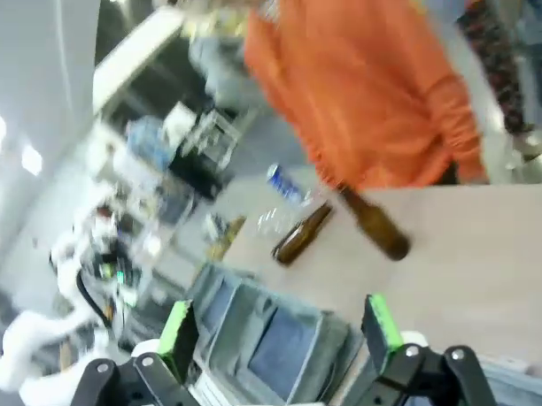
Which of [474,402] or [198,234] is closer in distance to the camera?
[474,402]

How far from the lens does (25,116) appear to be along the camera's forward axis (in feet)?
9.051

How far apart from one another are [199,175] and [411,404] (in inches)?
180.30

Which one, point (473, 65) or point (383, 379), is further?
point (473, 65)

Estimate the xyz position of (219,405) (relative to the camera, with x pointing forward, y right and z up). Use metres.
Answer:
(0.856, -0.166, -0.639)

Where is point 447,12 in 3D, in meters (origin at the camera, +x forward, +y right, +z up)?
(0.929, 0.670, 0.736)

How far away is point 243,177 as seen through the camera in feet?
14.695

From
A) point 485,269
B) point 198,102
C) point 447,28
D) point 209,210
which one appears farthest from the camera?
point 198,102

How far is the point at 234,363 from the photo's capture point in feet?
2.190

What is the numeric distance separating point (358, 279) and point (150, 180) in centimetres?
463.7

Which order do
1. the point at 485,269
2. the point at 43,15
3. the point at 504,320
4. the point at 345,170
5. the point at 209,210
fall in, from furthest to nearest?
the point at 209,210 > the point at 43,15 > the point at 345,170 > the point at 485,269 > the point at 504,320

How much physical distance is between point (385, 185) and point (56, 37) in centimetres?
325.8

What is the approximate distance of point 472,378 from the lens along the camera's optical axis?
74 millimetres

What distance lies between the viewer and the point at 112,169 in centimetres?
564.0

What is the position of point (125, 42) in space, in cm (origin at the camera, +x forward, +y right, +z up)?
(517.1, -280.6, 311.7)

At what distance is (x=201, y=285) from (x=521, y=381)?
913 millimetres

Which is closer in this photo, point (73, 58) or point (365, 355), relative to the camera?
point (365, 355)

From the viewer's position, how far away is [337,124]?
727 mm

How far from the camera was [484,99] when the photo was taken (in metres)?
1.716

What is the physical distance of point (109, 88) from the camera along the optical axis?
5.174 meters

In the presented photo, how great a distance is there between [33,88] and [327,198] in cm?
340.3

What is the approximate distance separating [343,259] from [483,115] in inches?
67.27

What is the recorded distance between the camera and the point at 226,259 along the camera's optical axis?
1.099 metres
